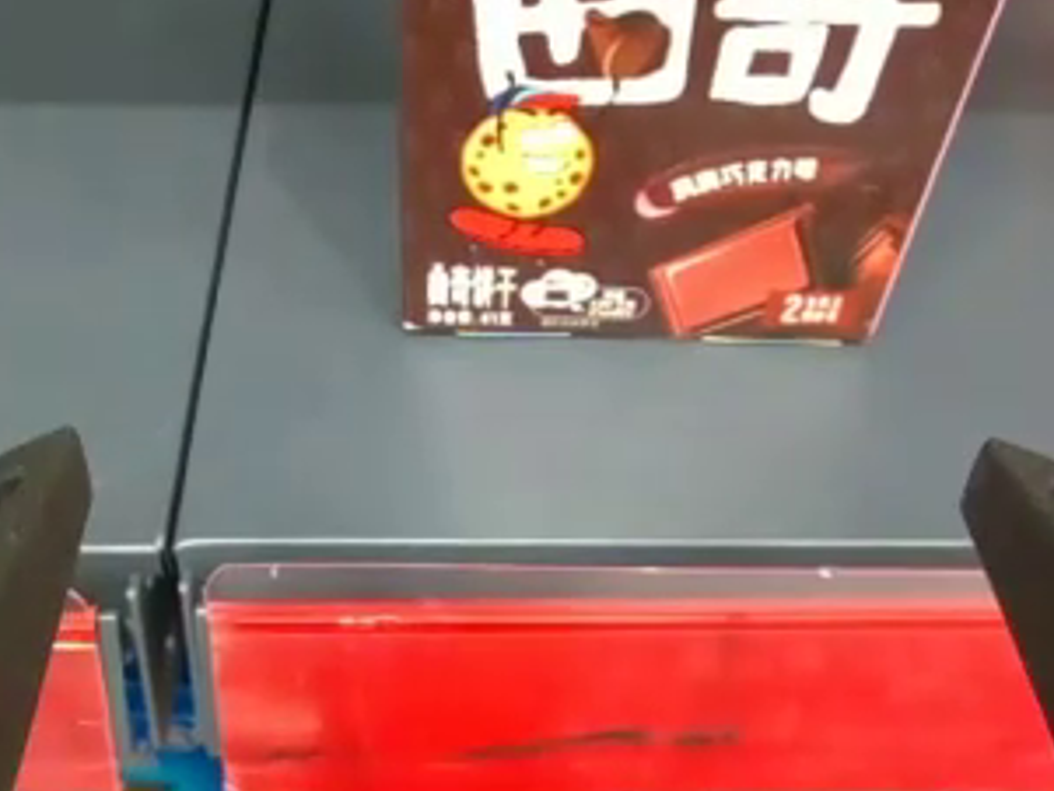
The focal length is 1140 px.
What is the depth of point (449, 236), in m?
0.232
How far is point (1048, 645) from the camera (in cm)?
10.6
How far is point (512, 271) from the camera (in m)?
0.239
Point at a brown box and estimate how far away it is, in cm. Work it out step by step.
Position in the image: (695, 40)
Opposite edges: (404, 110), (957, 110)
Size in pixels = 957 - 404 = 553 px
Actual size ~ 10.6 cm
Depth = focal length * actual size / size in pixels = 1140 * 10.6 / 553 = 21.9 cm
